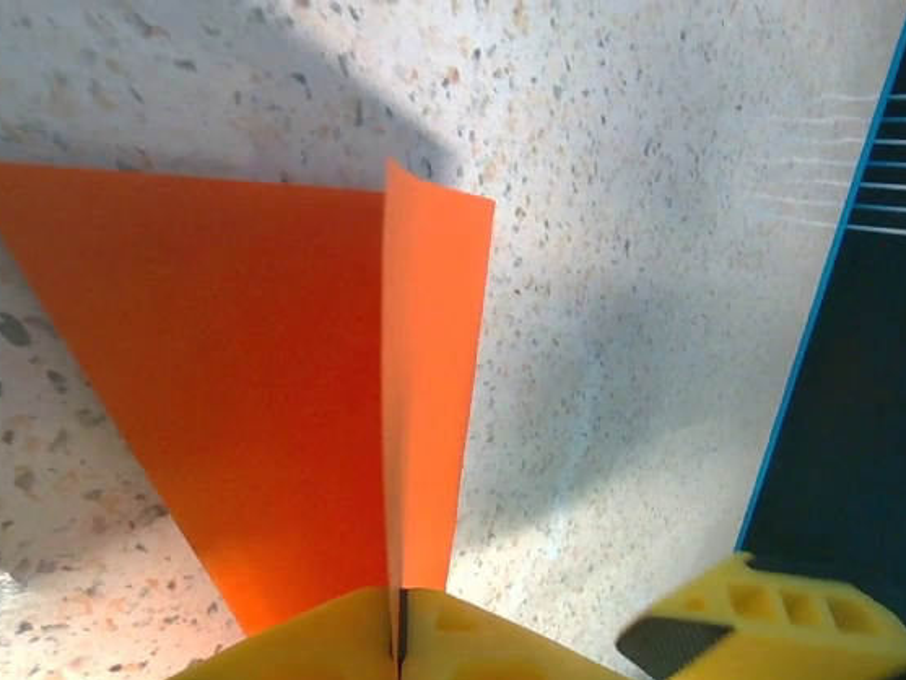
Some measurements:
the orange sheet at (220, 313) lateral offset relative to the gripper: Left: 3 cm.
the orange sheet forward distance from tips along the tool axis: 2 cm.
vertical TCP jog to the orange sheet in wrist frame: Up: 4 cm.
